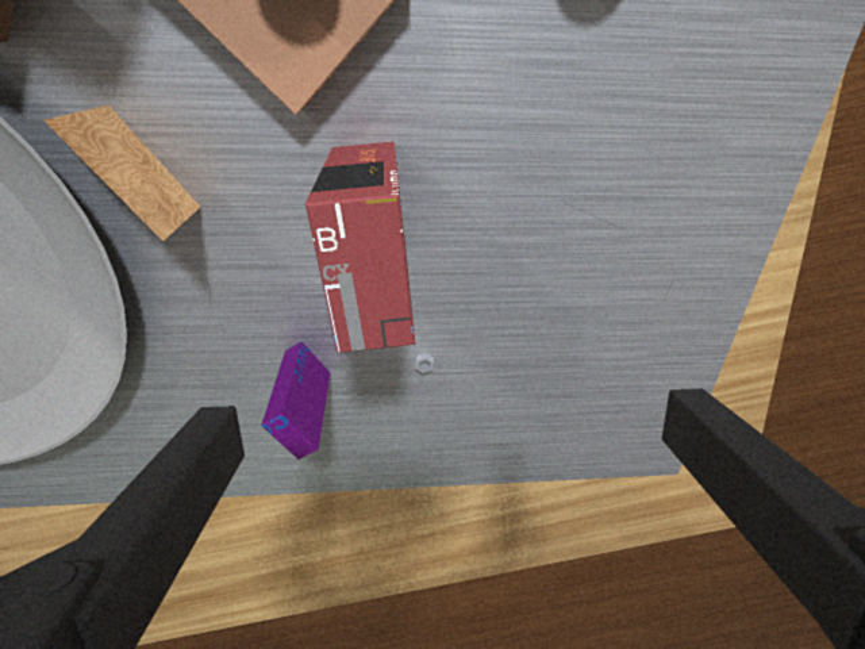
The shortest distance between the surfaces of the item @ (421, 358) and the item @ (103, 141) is 5.4 inches.
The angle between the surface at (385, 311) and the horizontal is 0°.
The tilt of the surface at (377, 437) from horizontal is 0°.
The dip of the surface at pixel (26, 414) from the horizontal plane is 20°.
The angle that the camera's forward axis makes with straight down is 31°.
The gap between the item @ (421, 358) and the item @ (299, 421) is 2.0 inches.
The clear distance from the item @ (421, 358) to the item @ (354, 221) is 2.5 inches.
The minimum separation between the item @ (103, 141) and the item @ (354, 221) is 2.6 inches.
